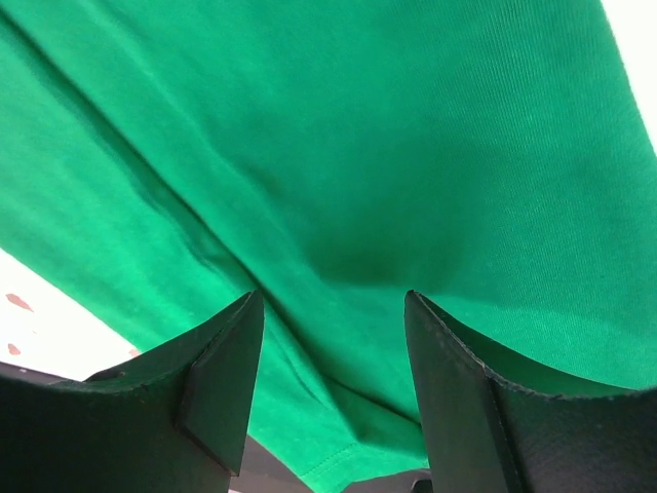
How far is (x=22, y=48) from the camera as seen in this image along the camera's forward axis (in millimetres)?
133

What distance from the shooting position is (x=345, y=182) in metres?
0.139

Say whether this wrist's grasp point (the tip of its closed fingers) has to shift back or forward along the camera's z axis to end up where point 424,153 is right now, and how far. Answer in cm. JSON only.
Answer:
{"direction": "back", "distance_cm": 2.3}

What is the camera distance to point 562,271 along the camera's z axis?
0.141 metres

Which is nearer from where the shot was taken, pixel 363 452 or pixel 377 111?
pixel 377 111

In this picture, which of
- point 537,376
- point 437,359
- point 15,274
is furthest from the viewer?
point 15,274

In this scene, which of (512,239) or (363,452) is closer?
(512,239)

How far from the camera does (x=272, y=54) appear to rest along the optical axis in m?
0.118

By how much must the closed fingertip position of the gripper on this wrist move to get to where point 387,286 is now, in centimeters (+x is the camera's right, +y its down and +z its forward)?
(2.2, -0.4, 1.5)

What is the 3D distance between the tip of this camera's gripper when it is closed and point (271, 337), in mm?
58

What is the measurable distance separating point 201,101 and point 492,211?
4.04 inches

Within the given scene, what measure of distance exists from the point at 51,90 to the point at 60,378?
235 mm

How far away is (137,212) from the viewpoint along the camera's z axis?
6.64 inches

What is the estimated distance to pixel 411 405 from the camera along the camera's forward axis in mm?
208

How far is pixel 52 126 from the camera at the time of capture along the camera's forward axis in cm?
15.0

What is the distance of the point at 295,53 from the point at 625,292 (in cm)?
13.6

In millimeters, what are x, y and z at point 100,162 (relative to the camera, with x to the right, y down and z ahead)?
(-92, -35, 156)

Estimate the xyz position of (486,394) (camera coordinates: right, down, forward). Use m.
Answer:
(0.026, 0.025, 0.070)

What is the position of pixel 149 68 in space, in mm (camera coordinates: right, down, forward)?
(-61, -60, 130)

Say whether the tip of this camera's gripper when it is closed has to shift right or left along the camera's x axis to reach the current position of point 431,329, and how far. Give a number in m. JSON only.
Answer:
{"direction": "right", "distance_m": 0.027}

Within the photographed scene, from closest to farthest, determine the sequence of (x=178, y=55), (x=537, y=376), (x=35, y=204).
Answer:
(x=537, y=376), (x=178, y=55), (x=35, y=204)

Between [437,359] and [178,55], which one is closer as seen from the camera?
[437,359]

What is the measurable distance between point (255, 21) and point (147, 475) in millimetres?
112

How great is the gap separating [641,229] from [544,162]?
0.039m

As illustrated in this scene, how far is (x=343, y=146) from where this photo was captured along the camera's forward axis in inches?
5.16

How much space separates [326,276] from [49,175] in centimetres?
12.2

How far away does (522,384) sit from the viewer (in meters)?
0.068
